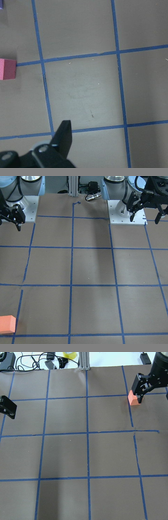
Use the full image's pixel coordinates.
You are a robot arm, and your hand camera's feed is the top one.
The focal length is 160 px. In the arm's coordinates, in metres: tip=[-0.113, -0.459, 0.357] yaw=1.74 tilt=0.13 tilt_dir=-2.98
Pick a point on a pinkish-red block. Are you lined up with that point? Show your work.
Pinkish-red block: at (4, 69)
Spot straight below the gripper: (114, 86)
Gap right in the image ≈ -0.314 m
Gap up in the image ≈ 0.058 m
Image right, in the arm's axes = (cos(yaw), sin(yaw)) = (cos(1.74), sin(1.74)) = (-0.168, 0.986)
Image up, in the arm's axes = (-sin(yaw), cos(yaw)) = (-0.986, -0.168)
Move = gap right · image right + gap up · image up = -0.314 · (-0.168, 0.986) + 0.058 · (-0.986, -0.168) = (-0.004, -0.319) m
Goal = tip + move = (-0.113, -0.459) + (-0.004, -0.319) = (-0.117, -0.778) m
Length of the move = √((-0.004)² + (-0.319)²) = 0.319 m
Lined up (within 0.02 m)? 0.319 ≥ 0.02, so no
